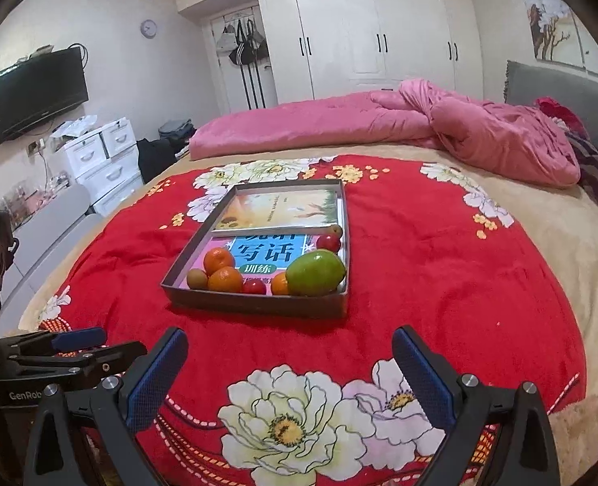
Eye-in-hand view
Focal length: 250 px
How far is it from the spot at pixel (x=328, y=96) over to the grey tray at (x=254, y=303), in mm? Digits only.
2726

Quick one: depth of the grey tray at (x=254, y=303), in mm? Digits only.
256

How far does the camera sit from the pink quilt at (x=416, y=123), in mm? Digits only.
714

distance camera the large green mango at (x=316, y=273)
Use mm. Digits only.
232

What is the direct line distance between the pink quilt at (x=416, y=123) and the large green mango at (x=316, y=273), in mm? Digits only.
761

